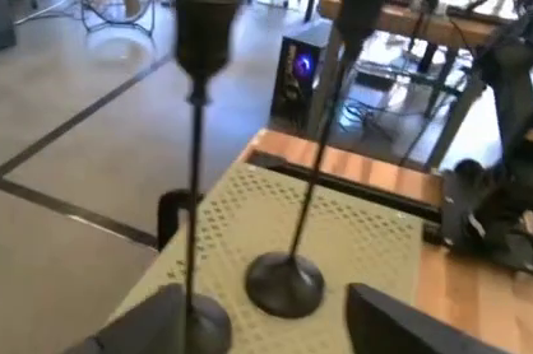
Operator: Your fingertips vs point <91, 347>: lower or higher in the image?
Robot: The fingertips are higher in the image.
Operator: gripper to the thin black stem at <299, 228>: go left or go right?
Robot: Right, as far as I can tell.
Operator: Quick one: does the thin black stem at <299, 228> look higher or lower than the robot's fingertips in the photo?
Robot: In the photo, the thin black stem at <299, 228> appears higher than the robot's fingertips.
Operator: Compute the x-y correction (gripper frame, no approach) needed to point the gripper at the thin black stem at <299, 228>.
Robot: You'd move 1.6 in right and 1.9 in down.
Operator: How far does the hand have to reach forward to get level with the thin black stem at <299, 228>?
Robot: That'd be 7.8 in.
